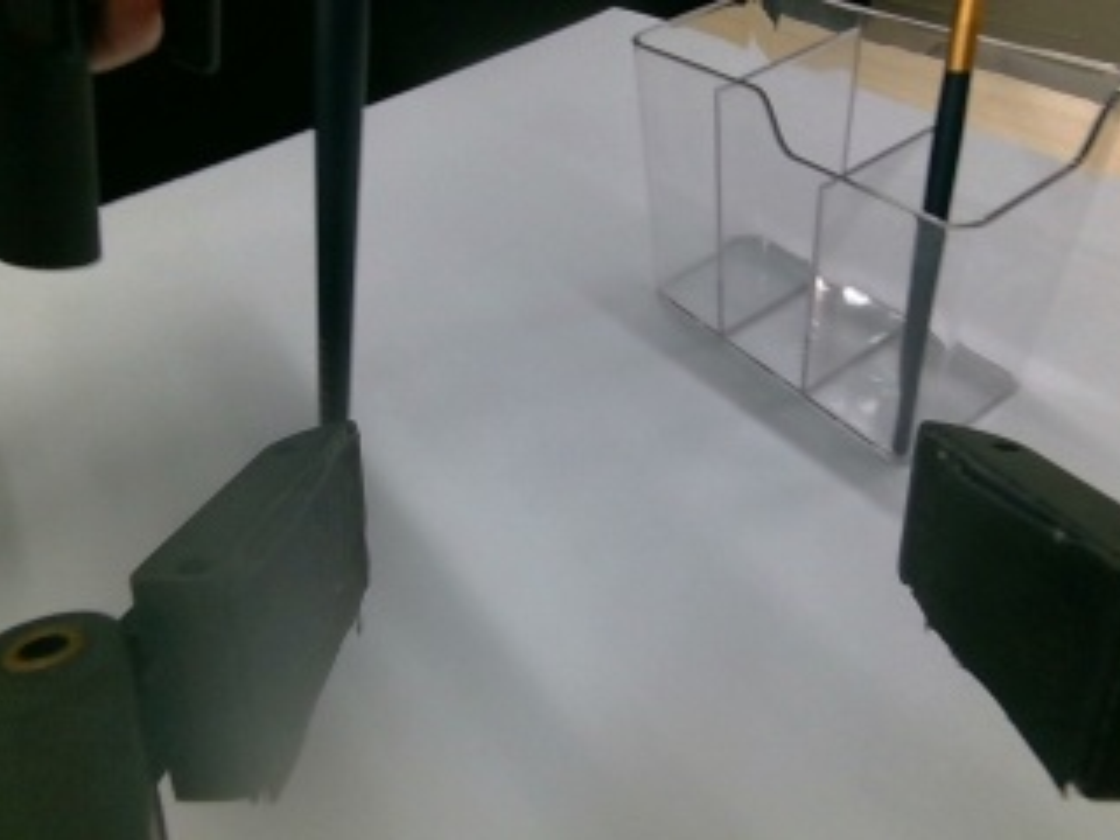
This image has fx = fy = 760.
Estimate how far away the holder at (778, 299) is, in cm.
23.5
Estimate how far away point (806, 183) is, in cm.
20.5
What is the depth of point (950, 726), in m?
0.180
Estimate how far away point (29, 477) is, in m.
0.290
